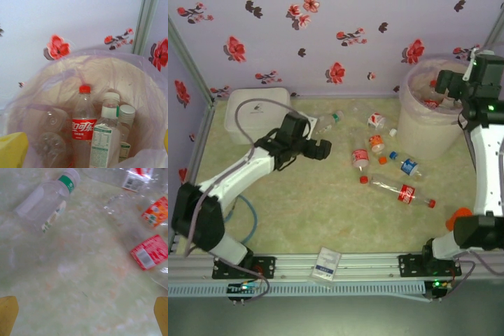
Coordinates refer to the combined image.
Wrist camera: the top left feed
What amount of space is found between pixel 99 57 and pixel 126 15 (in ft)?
0.669

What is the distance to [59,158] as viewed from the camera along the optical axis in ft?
0.813

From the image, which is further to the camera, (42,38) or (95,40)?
(95,40)

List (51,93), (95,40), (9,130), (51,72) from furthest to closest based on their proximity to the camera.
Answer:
(95,40) > (51,93) > (51,72) > (9,130)

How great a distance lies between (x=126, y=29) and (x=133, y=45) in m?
0.077

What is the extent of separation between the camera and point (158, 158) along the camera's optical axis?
0.536ft

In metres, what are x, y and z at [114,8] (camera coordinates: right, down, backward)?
(0.089, -0.218, -0.384)

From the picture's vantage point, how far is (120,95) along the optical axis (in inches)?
14.64

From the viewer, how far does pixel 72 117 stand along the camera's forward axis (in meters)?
0.344

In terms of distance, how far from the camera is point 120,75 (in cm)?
32.6

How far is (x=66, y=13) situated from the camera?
1.220 ft

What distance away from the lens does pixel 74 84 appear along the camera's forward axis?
367mm

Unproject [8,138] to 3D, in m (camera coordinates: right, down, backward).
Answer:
(-0.045, 0.033, -0.083)

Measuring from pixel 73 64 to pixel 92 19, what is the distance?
0.174 meters

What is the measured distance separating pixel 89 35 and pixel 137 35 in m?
0.165

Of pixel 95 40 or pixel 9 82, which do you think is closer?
pixel 95 40

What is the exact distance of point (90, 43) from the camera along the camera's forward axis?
45.9cm
